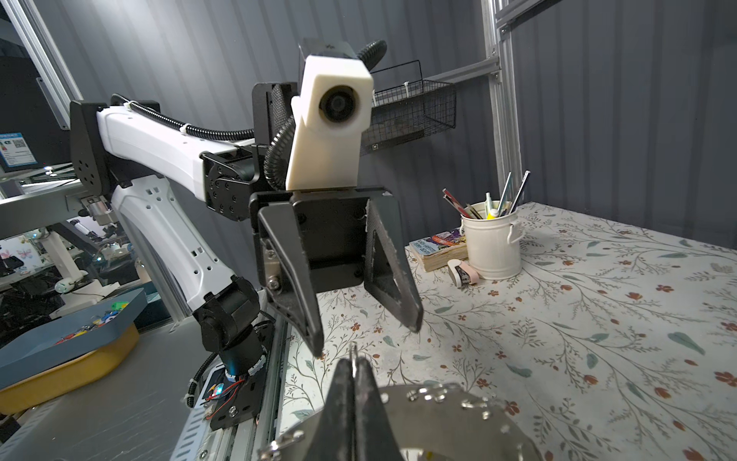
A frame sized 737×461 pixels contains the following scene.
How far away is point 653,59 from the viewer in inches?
17.02

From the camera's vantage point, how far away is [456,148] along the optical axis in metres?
0.76

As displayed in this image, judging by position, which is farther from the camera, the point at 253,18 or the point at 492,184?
the point at 492,184

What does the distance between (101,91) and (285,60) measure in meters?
0.41

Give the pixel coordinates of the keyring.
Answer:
[438,402]

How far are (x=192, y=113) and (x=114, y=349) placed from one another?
1.727 ft

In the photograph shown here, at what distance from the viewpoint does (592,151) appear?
0.56 metres

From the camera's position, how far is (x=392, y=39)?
65.6 cm

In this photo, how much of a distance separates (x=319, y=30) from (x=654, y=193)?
76.6 centimetres

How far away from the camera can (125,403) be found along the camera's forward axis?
0.46m

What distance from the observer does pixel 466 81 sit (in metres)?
0.71

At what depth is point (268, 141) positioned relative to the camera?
0.24 m

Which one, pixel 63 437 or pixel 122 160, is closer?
pixel 122 160

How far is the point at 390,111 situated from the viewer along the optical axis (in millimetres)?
679

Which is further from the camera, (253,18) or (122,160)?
(253,18)

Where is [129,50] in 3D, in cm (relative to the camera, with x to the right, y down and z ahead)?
(-49.8, -36.0, 57.0)

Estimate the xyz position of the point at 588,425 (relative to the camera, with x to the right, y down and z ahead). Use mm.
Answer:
(226, 181, 249)

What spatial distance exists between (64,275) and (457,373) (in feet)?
4.55
